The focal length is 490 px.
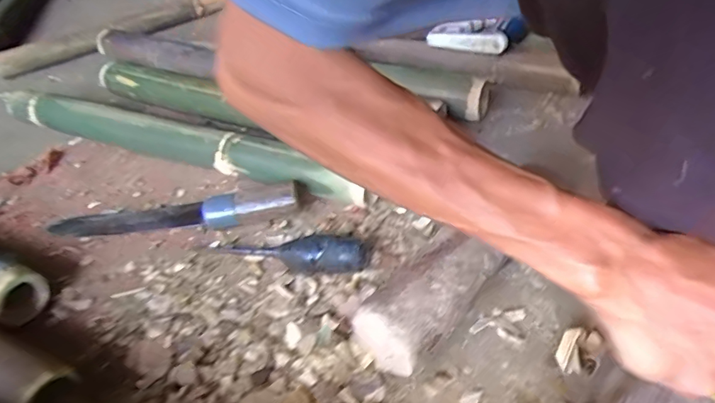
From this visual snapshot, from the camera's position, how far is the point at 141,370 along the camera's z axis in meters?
0.435

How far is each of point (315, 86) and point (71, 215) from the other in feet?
1.652

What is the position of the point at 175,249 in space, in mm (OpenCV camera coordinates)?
(-202, 53, 549)

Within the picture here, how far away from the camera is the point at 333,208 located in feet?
1.888

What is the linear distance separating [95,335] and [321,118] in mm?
359

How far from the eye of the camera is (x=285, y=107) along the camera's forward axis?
261 mm

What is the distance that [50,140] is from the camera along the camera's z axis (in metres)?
0.973

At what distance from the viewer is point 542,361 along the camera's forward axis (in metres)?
0.411

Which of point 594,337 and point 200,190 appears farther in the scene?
point 200,190

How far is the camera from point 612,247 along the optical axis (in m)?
0.254

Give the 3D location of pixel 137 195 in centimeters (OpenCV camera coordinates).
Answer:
(-28.2, -0.8, 63.3)

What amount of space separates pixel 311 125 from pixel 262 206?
0.942 ft

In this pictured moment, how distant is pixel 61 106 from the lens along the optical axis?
2.606 ft

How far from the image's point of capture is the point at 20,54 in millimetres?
1057

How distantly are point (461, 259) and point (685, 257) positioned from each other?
0.609 ft

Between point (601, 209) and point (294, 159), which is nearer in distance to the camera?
point (601, 209)

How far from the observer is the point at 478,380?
1.329 ft

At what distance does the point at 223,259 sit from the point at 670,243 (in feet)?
1.359

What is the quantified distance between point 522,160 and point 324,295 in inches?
12.83

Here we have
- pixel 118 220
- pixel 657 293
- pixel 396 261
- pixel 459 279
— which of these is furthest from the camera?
pixel 118 220

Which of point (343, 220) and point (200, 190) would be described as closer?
point (343, 220)

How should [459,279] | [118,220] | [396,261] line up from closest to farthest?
[459,279] → [396,261] → [118,220]

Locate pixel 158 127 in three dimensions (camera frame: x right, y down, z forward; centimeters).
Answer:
(-27.3, -10.1, 67.7)
